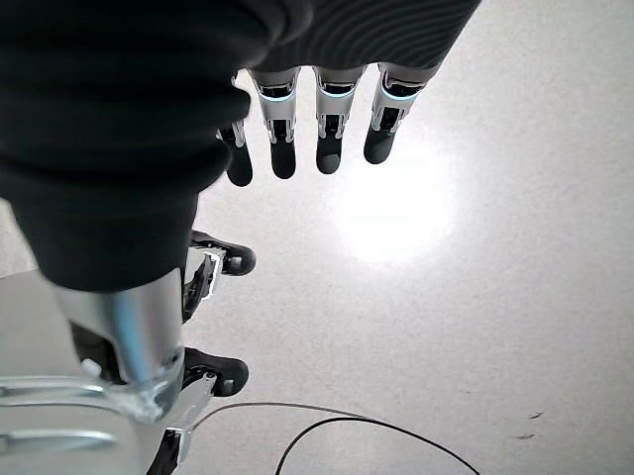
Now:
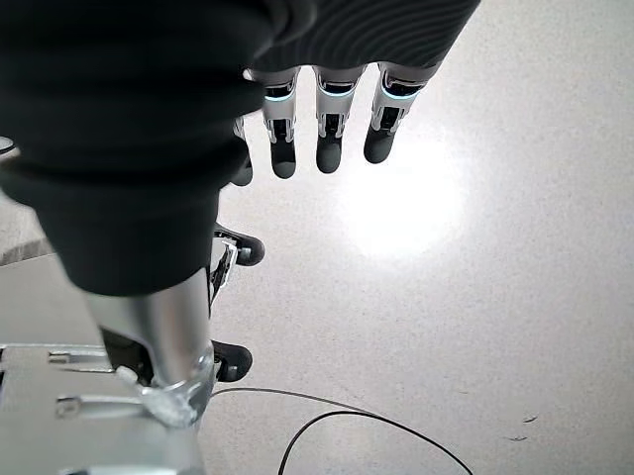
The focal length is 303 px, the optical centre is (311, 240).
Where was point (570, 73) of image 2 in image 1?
[545, 67]
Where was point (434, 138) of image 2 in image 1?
[418, 137]
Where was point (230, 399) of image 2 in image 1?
[228, 415]
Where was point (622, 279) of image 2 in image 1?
[615, 267]
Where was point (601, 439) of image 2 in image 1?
[609, 431]
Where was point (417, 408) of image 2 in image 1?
[420, 411]
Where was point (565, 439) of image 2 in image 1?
[572, 434]
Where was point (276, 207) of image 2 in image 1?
[265, 214]
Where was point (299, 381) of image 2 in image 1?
[298, 391]
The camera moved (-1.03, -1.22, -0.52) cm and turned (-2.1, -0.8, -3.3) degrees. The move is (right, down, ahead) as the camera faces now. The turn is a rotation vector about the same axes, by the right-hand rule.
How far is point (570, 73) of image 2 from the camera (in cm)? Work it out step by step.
Same point in image 1: (545, 67)
Lens distortion: small
With the camera's turn undone = (545, 67) rotated by (2.1, 0.8, 3.3) degrees = (567, 64)
Parallax in y = 64 - 73 = -9 px, too small to triangulate
Depth ≈ 60.0 cm
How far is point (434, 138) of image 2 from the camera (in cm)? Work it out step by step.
Same point in image 1: (418, 137)
Lens distortion: small
With the camera's turn undone = (418, 137) rotated by (2.1, 0.8, 3.3) degrees = (430, 130)
Parallax in y = 130 - 138 = -8 px, too small to triangulate
Depth ≈ 59.9 cm
